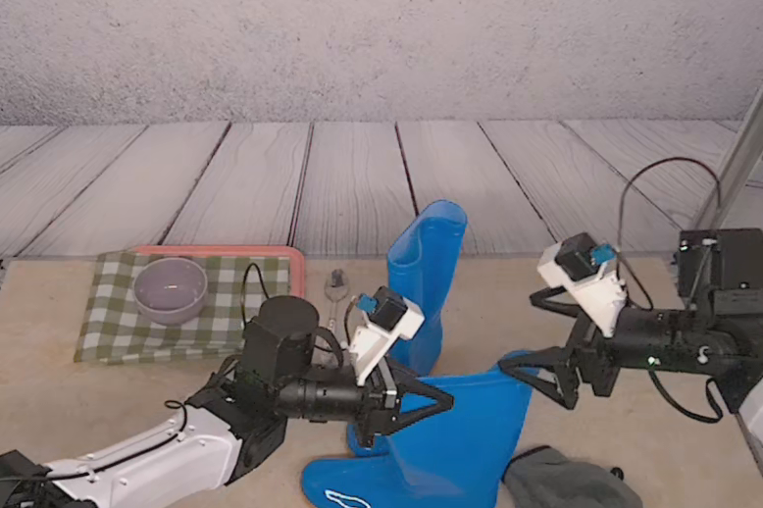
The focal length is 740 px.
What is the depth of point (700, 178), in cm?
115.8
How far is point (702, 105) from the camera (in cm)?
105.5
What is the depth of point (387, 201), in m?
1.19
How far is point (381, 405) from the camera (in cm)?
69.7
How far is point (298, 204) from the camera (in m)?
1.19
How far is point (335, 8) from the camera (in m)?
0.95
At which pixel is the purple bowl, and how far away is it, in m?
(165, 291), 1.142 m
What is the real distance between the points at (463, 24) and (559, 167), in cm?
29.9
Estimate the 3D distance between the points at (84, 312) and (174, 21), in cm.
45.9
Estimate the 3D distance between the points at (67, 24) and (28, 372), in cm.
49.1
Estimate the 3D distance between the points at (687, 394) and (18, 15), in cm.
105.6
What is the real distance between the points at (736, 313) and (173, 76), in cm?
75.3
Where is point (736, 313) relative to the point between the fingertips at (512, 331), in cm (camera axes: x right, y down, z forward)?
13.6, -1.9, -15.6
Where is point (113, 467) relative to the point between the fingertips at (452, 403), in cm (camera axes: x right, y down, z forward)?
-29.1, 2.0, -21.4
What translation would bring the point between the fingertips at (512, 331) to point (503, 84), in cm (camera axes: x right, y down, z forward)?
6.7, -33.7, 27.6
